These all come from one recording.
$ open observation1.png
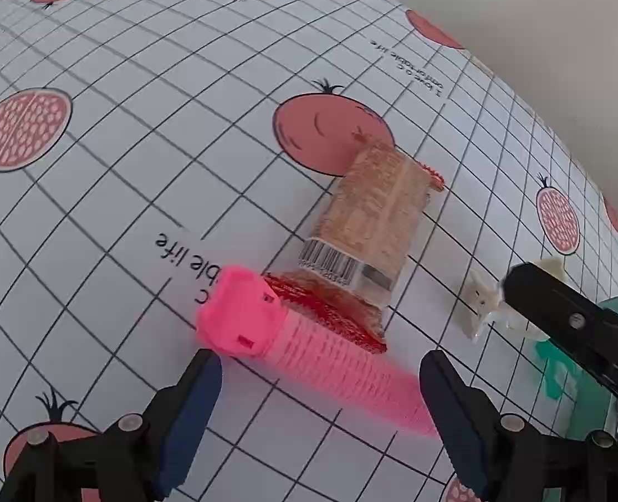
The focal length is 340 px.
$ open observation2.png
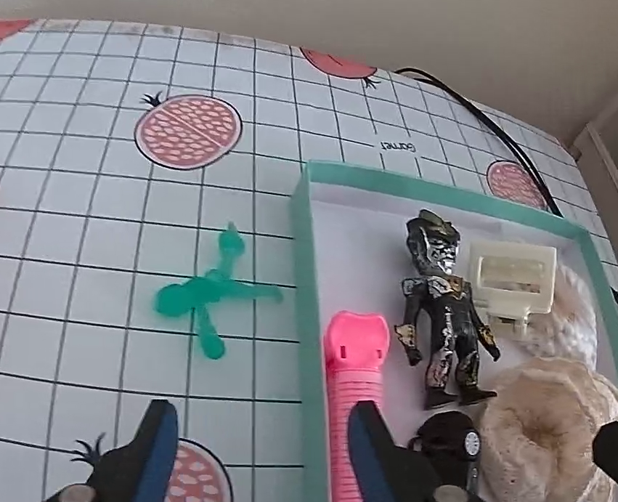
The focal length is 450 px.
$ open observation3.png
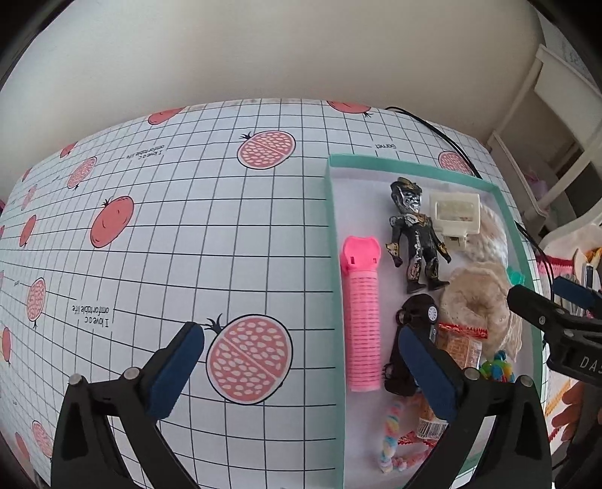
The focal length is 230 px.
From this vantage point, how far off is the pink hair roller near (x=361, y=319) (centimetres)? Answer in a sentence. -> It's 14.2 cm away.
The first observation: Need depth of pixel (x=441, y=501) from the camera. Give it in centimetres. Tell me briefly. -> Around 12.3 cm.
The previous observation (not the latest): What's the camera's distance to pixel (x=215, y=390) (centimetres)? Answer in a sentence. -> It's about 18.2 cm away.
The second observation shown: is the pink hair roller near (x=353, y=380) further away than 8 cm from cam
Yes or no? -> Yes.
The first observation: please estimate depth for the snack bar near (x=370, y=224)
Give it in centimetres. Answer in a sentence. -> The camera is 13.2 cm from the snack bar near (x=370, y=224).
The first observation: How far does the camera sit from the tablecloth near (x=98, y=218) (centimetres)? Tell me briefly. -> Roughly 12.6 cm.
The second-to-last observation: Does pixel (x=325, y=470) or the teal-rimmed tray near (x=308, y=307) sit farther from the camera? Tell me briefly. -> Probably the teal-rimmed tray near (x=308, y=307).
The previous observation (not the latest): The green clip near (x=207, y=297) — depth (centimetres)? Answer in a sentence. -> Its depth is about 19.7 cm.
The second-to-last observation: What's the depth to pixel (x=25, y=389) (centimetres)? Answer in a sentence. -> Pixel (x=25, y=389) sits about 15.3 cm away.
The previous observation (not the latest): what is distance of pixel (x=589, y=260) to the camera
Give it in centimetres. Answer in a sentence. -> The camera is 28.8 cm from pixel (x=589, y=260).
